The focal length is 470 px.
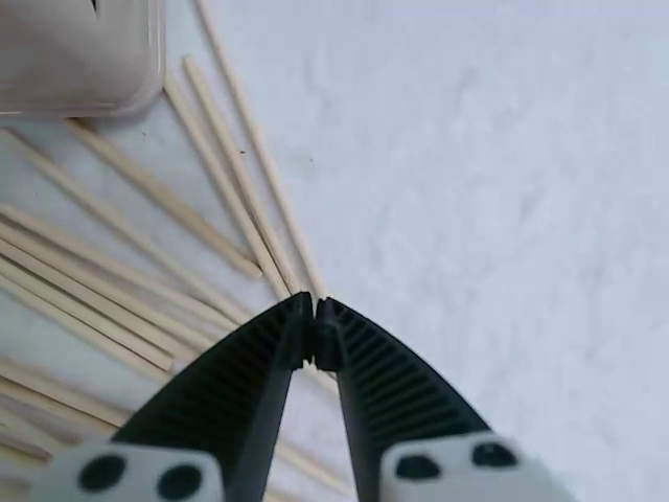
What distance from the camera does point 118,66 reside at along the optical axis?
0.16m

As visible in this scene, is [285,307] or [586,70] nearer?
[285,307]

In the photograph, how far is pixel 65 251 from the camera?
0.636ft

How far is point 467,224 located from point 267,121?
0.09 meters

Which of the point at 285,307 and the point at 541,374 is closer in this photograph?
the point at 285,307

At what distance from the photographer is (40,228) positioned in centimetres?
19.4

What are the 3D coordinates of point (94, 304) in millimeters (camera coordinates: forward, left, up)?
(195, 103, -22)

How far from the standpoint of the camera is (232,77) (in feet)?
0.62

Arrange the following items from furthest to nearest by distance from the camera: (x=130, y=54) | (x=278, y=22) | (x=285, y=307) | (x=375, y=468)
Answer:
1. (x=278, y=22)
2. (x=130, y=54)
3. (x=285, y=307)
4. (x=375, y=468)

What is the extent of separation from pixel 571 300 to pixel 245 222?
0.457 ft

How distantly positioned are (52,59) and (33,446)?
157mm

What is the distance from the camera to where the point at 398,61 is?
0.19 m

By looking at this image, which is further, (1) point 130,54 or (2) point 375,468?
(1) point 130,54

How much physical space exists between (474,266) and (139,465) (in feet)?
0.50

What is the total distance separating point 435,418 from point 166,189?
5.90 inches

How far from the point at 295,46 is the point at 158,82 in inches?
2.21

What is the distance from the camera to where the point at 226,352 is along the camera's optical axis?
10.8 centimetres

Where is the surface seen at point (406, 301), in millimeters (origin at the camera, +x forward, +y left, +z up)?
(197, -26, -21)

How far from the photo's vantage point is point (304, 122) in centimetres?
19.3

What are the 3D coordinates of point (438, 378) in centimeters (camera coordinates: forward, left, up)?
(10.0, -2.0, -2.7)

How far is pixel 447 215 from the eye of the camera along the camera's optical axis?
196mm

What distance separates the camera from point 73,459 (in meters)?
0.07

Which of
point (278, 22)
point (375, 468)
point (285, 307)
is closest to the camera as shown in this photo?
point (375, 468)
